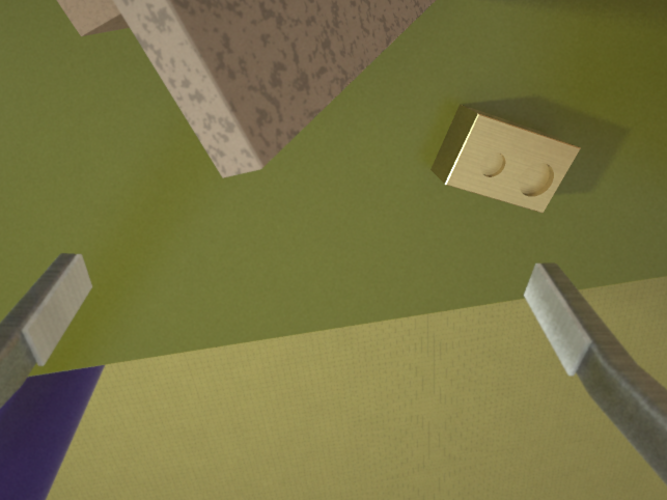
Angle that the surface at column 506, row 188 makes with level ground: 0 degrees
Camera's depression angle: 60 degrees
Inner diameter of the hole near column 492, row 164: 1.4 centimetres
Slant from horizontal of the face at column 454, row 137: 90 degrees
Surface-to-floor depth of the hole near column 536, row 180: 0.4 centimetres
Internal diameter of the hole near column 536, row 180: 2.0 centimetres
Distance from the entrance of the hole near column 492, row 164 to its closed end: 0.3 centimetres
